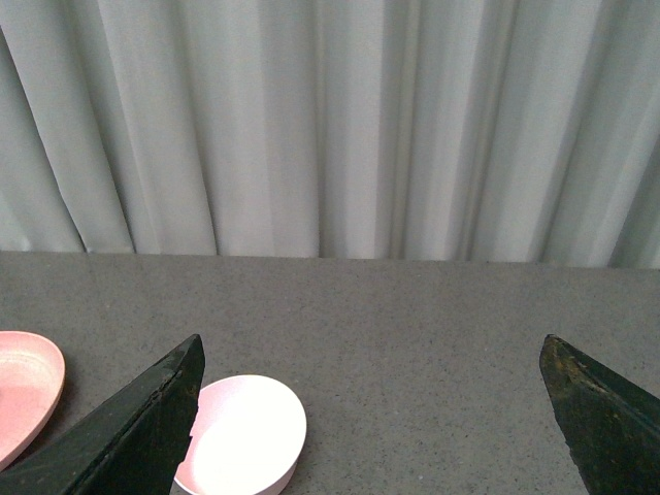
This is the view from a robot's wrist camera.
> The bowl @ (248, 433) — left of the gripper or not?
Yes
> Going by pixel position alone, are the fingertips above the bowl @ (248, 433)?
Yes.
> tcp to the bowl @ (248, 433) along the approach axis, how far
7.2in forward.
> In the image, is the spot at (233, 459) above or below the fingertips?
Below.
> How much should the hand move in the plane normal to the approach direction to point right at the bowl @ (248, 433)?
3.6in left, 11.3in down.
